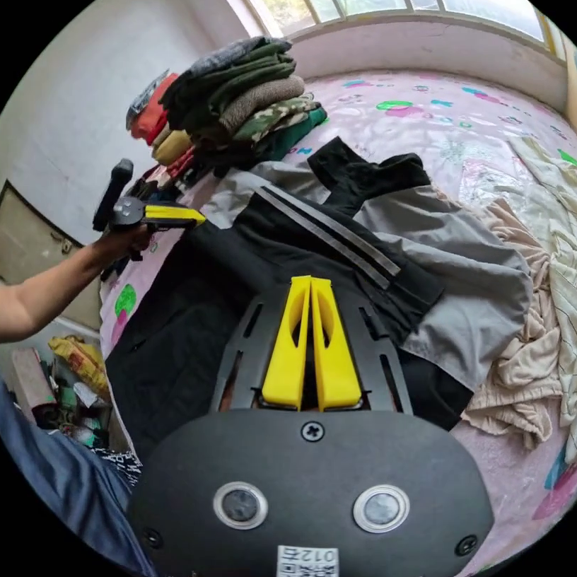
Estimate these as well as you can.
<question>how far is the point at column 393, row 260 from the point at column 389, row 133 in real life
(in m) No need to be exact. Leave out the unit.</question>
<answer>0.55</answer>
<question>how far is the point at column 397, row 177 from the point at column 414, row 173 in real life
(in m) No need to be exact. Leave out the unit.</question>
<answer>0.03</answer>
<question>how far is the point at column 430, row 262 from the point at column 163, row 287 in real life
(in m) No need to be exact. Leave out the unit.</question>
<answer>0.61</answer>
